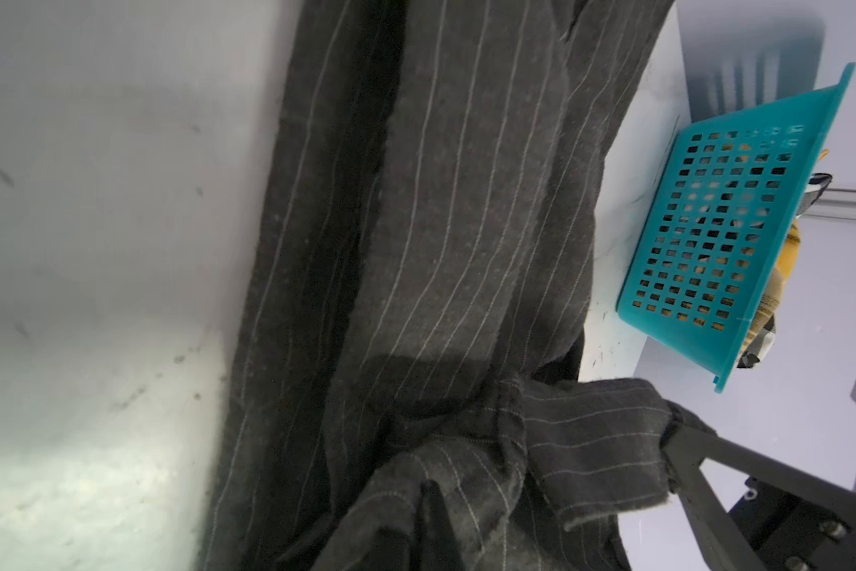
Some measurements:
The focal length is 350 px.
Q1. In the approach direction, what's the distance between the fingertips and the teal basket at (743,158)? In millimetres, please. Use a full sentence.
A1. To be level with the teal basket at (743,158), the gripper must still advance 264 millimetres.

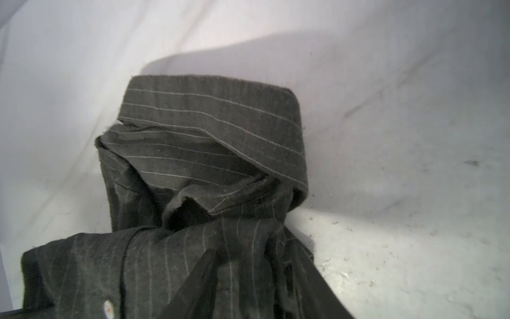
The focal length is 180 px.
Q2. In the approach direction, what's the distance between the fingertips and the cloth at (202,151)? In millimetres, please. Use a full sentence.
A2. To be level with the cloth at (202,151), the gripper must still advance 59 millimetres.

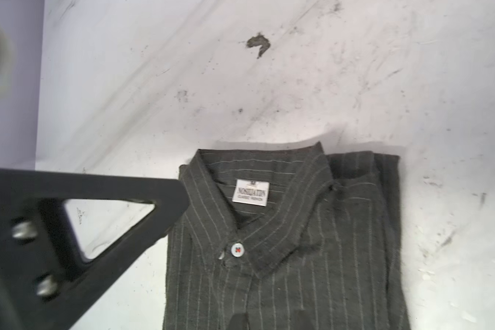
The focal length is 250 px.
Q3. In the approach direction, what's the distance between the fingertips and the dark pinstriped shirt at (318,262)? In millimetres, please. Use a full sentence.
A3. To be level with the dark pinstriped shirt at (318,262), the gripper must still advance 92 millimetres.

